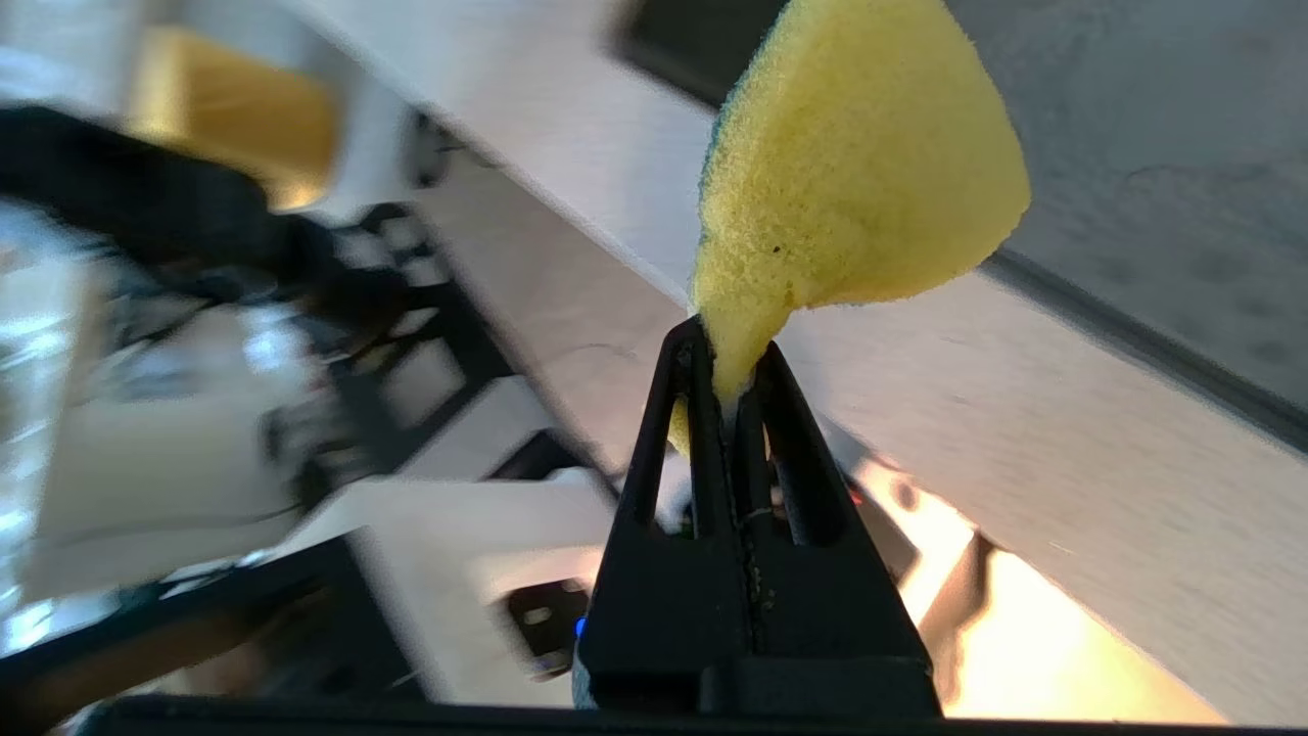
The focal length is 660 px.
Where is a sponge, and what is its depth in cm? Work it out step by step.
Pixel: (865, 190)
Opposite edges: (702, 234), (986, 75)
Size in pixels = √((986 − 702)² + (234 − 75)²) = 325 px
Real size ≈ 5.3 cm
Distance from the camera = focal length × real size ÷ size in pixels = 660 × 5.3 ÷ 325 = 10.8 cm
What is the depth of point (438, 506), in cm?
30.7
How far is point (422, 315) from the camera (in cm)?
54.2
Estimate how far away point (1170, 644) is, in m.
0.27
